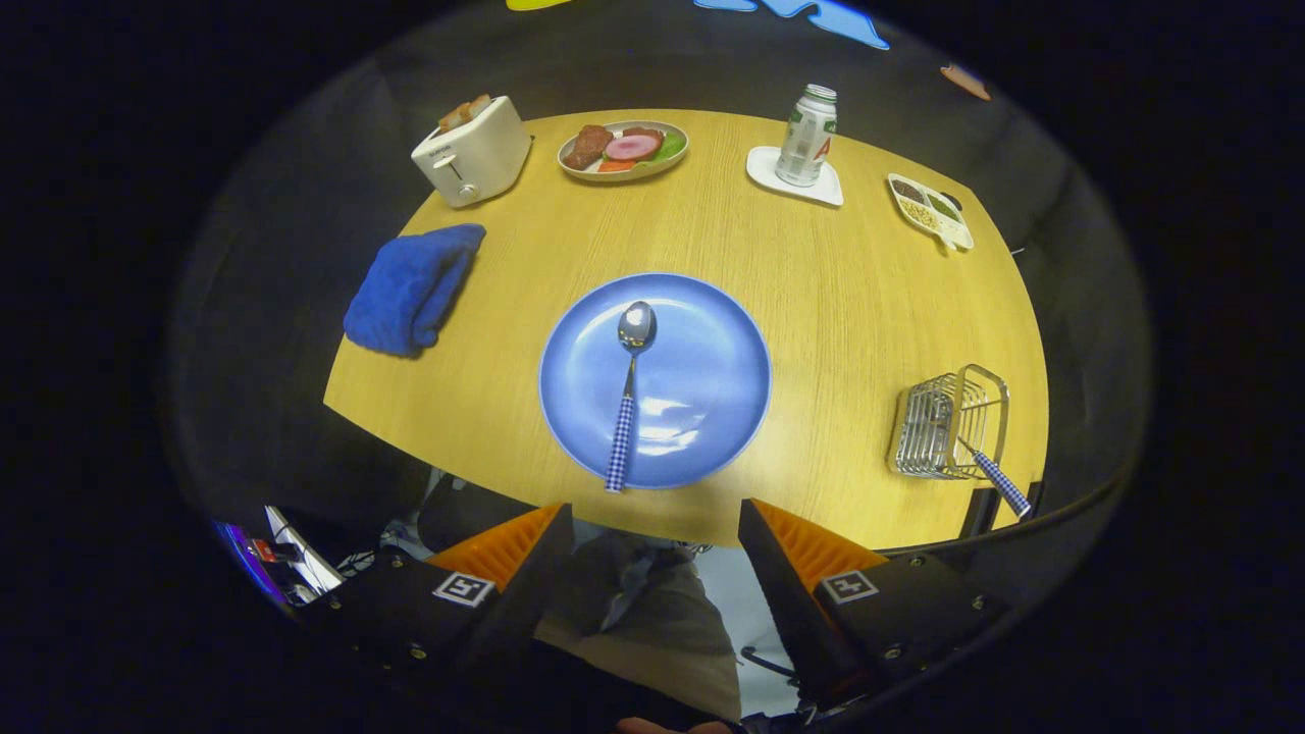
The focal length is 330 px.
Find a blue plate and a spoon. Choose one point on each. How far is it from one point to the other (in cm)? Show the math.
Blue plate: pixel (702, 367), depth ~ 30.1 cm
Spoon: pixel (629, 387), depth ~ 29.8 cm
Difference in the image plane ~ 7.0 cm
Depth difference = 30.1 - 29.8 = 0.3 cm
Distance = sqrt(difference in the image plane**2 + depth difference**2) = sqrt(7.0**2 + 0.3**2) = 7.0 cm
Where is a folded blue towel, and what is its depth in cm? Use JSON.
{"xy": [413, 289], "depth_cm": 28.3}
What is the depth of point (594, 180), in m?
0.391
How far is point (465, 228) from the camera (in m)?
0.353
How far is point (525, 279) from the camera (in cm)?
35.1
